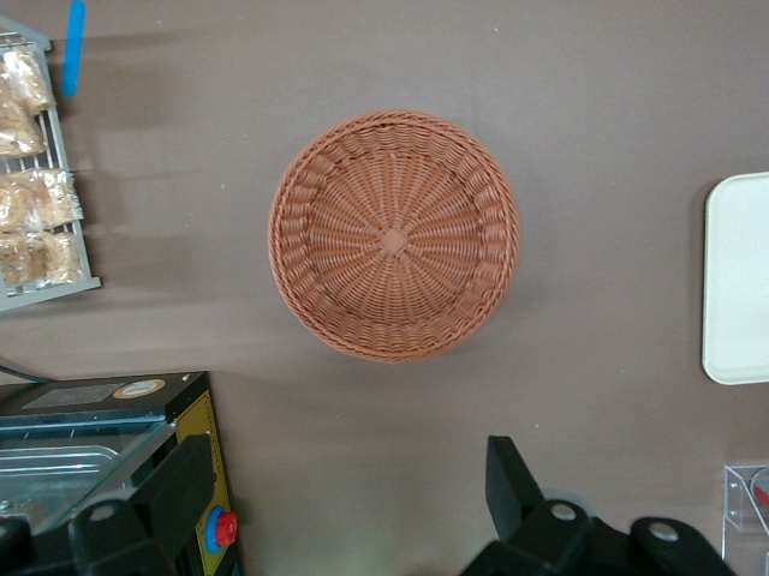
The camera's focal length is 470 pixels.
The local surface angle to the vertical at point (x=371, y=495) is 90 degrees.
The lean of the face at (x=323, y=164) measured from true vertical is 31 degrees.
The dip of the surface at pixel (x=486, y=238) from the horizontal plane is 49 degrees.
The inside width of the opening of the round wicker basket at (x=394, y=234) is 10.7 in.
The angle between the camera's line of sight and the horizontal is 79 degrees.
